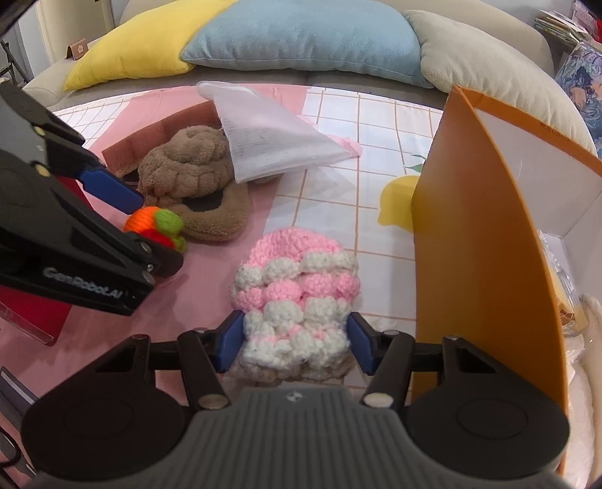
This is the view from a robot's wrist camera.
Input: is the orange box at x=482, y=241 further away than 5.8cm from cam
Reply YES or NO.
Output: YES
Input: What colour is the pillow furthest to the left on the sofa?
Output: Yellow
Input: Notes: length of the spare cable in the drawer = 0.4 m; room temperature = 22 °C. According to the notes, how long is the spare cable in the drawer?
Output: The spare cable in the drawer is 0.4 m long.
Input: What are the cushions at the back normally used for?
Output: Resting or leaning on
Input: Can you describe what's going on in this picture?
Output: A black gripper with blue tips is holding a pink-and-white knitted item over a table with a checked cloth, with another robot arm, an orange-sided box and a sofa with cushions around it.
